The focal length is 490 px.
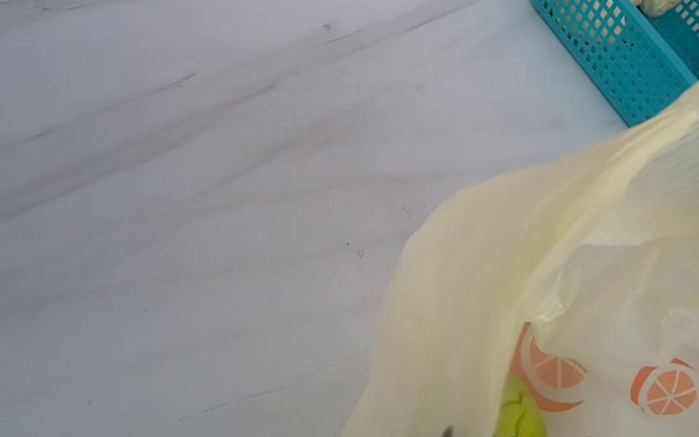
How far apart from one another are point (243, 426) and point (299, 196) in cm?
13.9

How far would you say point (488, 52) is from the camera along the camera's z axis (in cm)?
45.7

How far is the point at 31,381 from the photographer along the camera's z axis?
0.308 m

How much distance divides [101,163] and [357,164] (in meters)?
0.161

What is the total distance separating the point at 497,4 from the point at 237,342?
39.2 centimetres

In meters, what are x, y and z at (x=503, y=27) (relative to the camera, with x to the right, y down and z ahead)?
(0.159, -0.186, 0.476)

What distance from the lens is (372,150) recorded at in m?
0.393

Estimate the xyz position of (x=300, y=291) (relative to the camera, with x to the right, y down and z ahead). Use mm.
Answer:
(-27, 43, 342)

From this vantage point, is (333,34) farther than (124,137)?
Yes

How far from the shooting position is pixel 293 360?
325 mm

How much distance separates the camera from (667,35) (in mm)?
517

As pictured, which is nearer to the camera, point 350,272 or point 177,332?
point 177,332

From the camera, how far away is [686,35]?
516 mm

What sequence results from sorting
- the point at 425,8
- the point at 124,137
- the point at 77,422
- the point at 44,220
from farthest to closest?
the point at 425,8 > the point at 124,137 > the point at 44,220 > the point at 77,422

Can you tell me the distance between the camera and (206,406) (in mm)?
311

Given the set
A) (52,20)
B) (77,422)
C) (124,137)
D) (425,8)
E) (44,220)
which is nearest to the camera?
(77,422)

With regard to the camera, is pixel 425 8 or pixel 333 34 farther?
pixel 425 8

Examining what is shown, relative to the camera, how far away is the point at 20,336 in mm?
316

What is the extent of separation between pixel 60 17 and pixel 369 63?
0.217 m

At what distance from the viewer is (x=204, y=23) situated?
41.9cm

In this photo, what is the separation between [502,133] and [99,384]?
0.324m

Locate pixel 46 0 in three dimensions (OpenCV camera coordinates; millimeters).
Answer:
(-207, -148, 405)

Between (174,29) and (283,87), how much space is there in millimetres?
89
